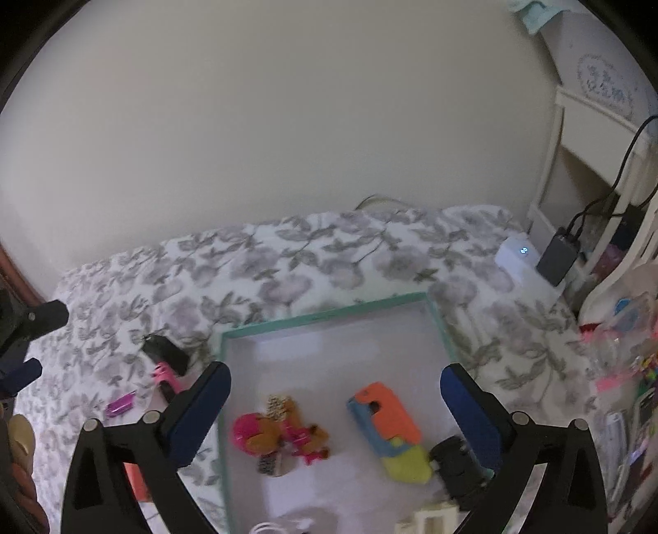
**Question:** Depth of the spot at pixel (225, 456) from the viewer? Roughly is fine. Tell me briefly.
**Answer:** 19 centimeters or so.

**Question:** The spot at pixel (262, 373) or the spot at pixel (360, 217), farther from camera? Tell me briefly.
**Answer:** Looks like the spot at pixel (360, 217).

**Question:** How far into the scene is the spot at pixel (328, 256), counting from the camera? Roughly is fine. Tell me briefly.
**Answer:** That's 36 centimeters.

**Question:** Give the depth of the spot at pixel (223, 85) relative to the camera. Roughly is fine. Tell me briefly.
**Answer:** The spot at pixel (223, 85) sits about 27 centimeters away.

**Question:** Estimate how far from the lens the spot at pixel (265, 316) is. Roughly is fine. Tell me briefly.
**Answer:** About 30 centimeters.

